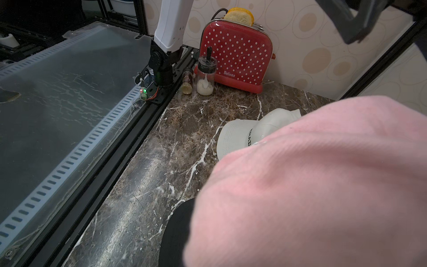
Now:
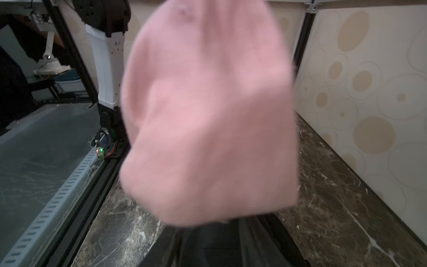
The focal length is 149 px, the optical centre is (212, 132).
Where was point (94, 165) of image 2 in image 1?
[136, 104]
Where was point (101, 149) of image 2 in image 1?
[144, 89]
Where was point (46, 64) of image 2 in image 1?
out of view
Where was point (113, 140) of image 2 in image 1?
[156, 83]
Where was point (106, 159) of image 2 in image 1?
[147, 101]
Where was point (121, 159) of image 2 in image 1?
[161, 106]
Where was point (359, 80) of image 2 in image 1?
out of view
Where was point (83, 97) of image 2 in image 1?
[131, 23]
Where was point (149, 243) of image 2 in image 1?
[176, 199]
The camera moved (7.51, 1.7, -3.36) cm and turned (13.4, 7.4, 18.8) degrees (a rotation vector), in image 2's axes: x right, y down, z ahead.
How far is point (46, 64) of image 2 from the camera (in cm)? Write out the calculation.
In image 1: out of view, so can't triangulate
Depth by eye ≈ 105.3 cm
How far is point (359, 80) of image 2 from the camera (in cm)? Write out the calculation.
In image 1: out of view, so can't triangulate
Depth by eye ≈ 47.1 cm
